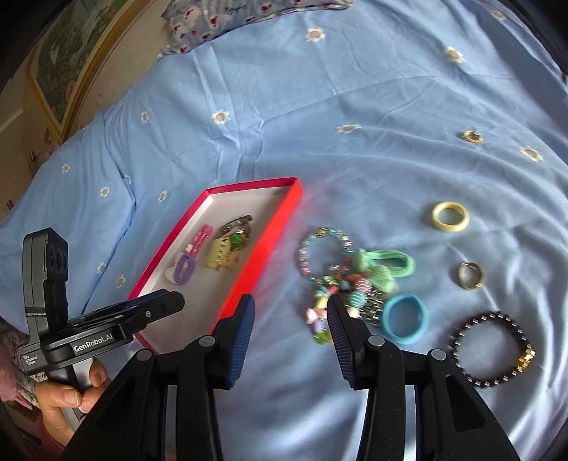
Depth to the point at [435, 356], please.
around 6.2 cm
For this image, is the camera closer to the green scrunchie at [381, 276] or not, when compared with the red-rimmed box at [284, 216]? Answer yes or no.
yes
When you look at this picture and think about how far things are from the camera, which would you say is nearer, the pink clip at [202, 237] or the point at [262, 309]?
the point at [262, 309]
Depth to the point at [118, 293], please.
around 41.0 cm
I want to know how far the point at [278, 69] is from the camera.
around 40.4 cm
